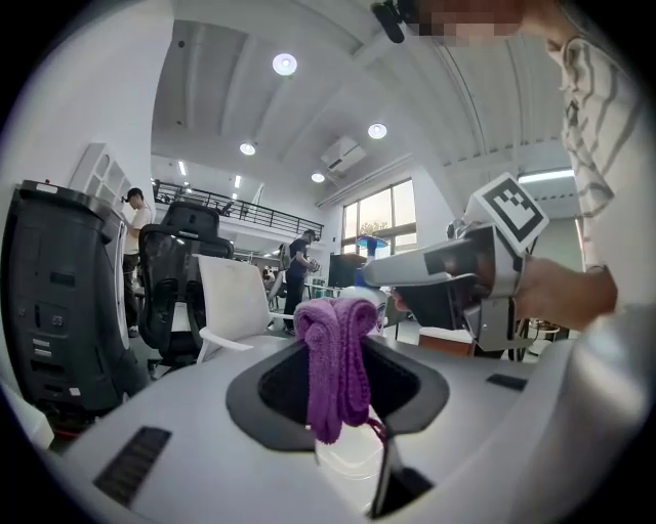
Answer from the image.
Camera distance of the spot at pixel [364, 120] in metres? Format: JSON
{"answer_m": 3.55}
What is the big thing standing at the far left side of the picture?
It is a large black piece of equipment with a tall, boxy casing.
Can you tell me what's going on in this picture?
A fisheye view of a bright, white-walled workspace shows a folded purple cloth held by a gripper in front, with a person holding a handheld device on the right and other people and chairs behind.
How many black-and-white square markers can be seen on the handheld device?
Just one.
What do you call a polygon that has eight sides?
An octagon.
